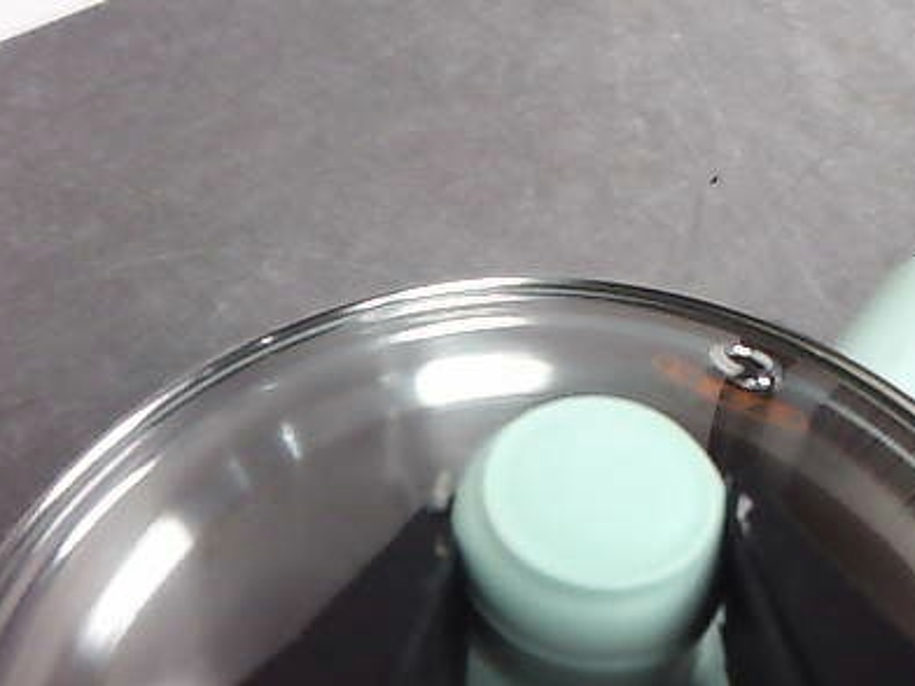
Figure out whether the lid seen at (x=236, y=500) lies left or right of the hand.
left
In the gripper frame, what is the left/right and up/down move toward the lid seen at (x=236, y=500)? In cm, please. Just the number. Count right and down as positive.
(-5.8, 2.3)
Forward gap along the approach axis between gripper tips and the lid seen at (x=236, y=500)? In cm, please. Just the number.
4.0
